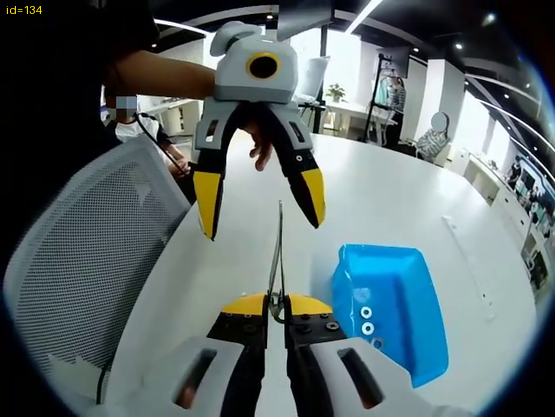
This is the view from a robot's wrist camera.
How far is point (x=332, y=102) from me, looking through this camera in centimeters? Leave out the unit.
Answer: 230.4
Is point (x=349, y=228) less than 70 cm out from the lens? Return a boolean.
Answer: True
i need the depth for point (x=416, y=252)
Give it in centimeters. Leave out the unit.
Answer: 18.5
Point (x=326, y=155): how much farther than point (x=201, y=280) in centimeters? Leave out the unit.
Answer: 31.3
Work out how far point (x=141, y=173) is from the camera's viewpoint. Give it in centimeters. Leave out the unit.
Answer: 22.6
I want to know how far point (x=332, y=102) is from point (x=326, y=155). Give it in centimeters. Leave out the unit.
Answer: 242.0
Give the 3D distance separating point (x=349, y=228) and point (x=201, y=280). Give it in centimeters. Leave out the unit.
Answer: 23.6
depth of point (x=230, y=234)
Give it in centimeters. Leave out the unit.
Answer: 26.5
